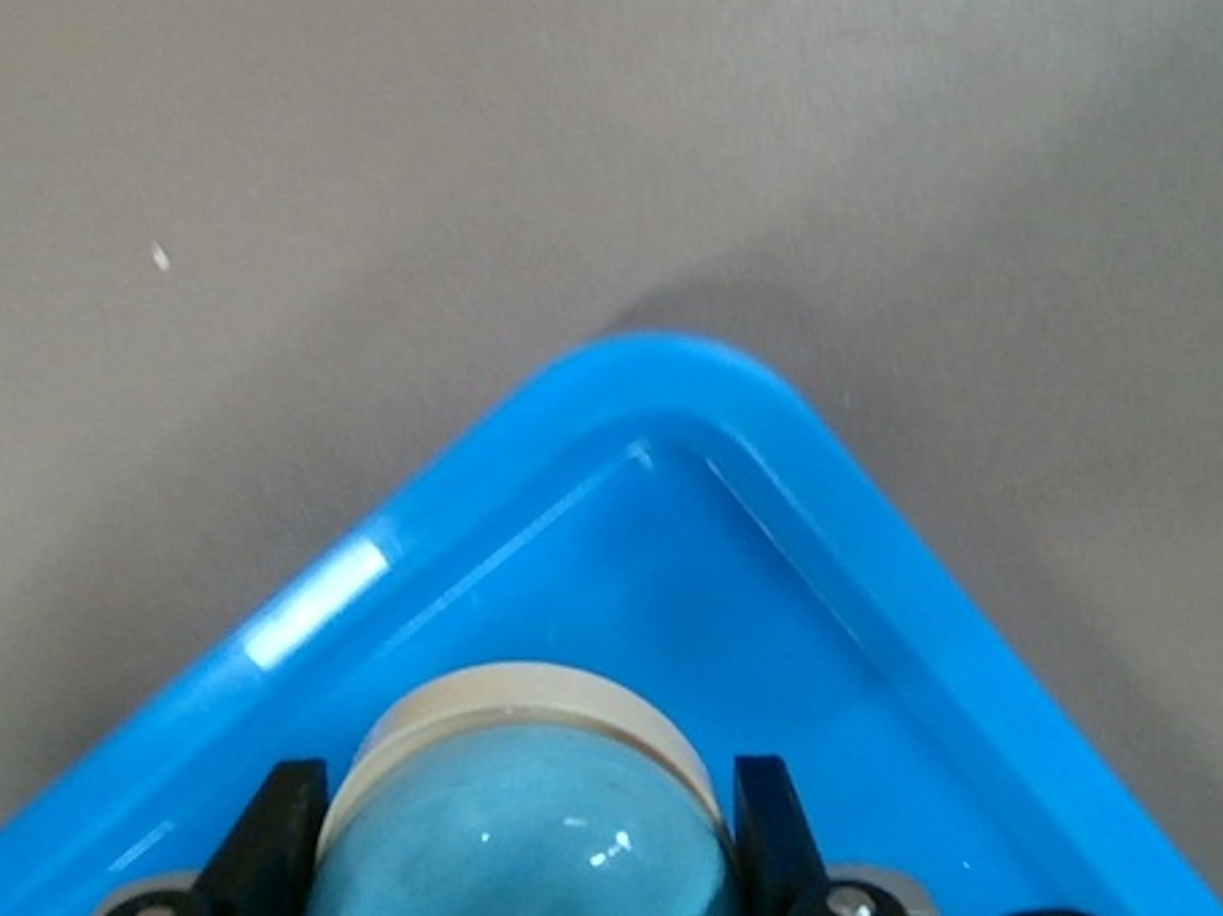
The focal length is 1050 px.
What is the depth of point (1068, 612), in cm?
22.0
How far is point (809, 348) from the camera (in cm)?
21.8
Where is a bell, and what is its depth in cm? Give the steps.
Position in the image: (515, 852)
Endpoints: (319, 863), (728, 863)
Size in pixels = 728 - 319 = 409 px
Real size ≈ 5.1 cm
Distance = focal length * real size / size in pixels = 1050 * 5.1 / 409 = 13.1 cm
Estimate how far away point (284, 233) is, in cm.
22.6
